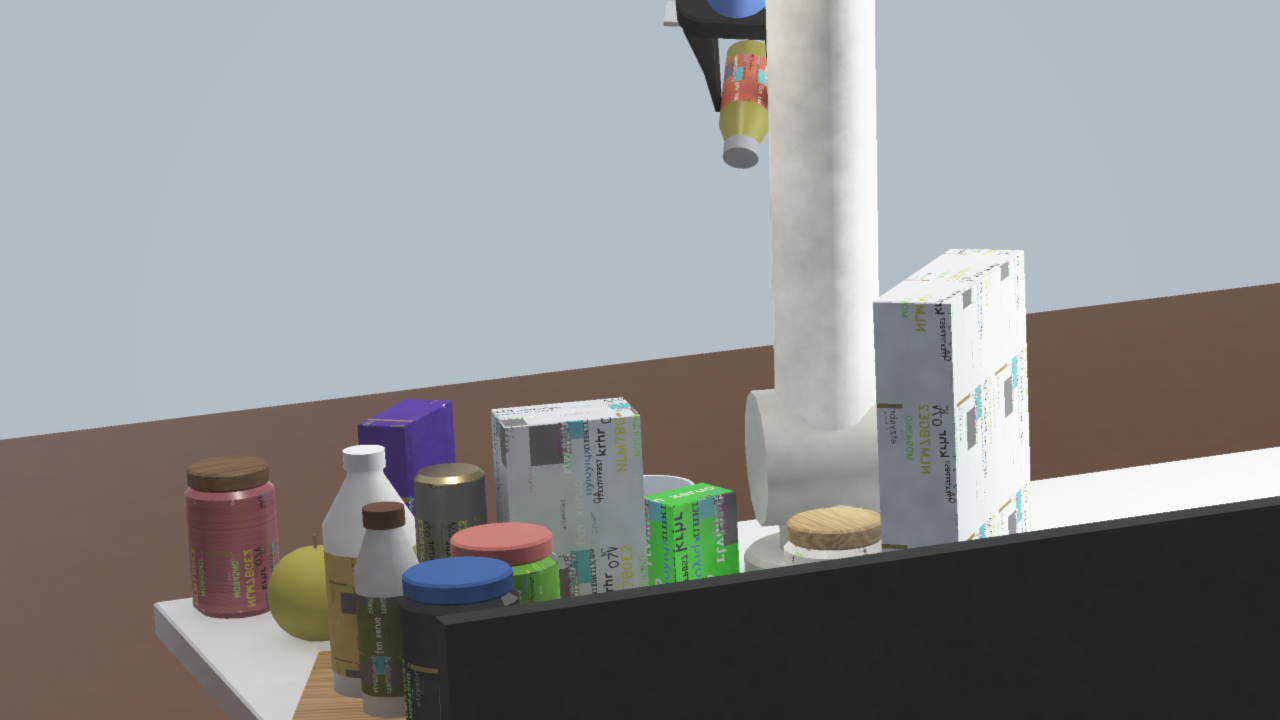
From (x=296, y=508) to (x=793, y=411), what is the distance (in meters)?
3.74

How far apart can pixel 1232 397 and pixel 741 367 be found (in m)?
1.02

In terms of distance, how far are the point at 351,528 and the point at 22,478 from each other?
427.3 cm

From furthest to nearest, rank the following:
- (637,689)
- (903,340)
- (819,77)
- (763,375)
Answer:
(763,375) → (819,77) → (903,340) → (637,689)

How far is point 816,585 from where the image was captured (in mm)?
2210

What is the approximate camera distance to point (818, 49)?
276.4 centimetres

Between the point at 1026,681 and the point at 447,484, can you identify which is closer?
the point at 1026,681

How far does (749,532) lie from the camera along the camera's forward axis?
311.3cm

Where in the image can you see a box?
[577,488]

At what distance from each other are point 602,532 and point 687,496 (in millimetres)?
122

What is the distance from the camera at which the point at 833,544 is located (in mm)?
2709

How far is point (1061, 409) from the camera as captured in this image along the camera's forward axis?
22.901 feet

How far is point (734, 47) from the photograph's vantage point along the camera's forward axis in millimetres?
3191

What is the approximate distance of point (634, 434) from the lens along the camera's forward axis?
2.77 m

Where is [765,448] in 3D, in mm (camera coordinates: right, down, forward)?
(95, 67, 2849)

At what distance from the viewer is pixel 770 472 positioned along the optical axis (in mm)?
2848

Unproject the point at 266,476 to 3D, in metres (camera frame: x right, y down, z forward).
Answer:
(-0.290, 0.091, 2.929)

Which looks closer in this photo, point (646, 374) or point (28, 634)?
point (28, 634)
